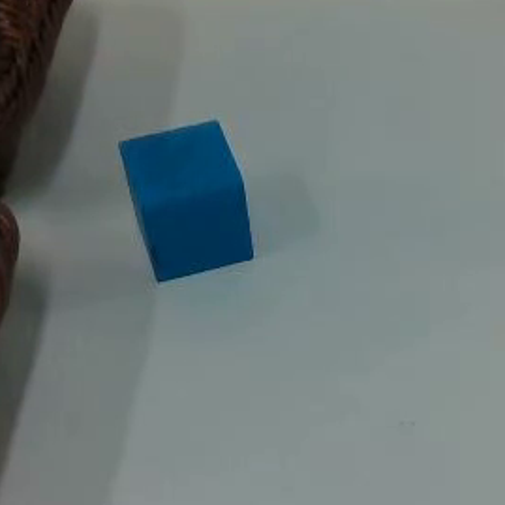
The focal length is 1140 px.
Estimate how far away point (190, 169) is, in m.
0.53
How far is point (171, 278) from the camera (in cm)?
54.8
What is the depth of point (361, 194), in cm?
58.4
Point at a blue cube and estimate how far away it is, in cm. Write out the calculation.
Position in the image: (188, 198)
Edge pixels: (172, 130), (207, 270)
Size in the image = √((207 - 172)² + (270 - 130)²) = 144 px
Physical size ≈ 6.8 cm
Depth = focal length · physical size / size in the image = 1140 · 6.8 / 144 = 53.8 cm
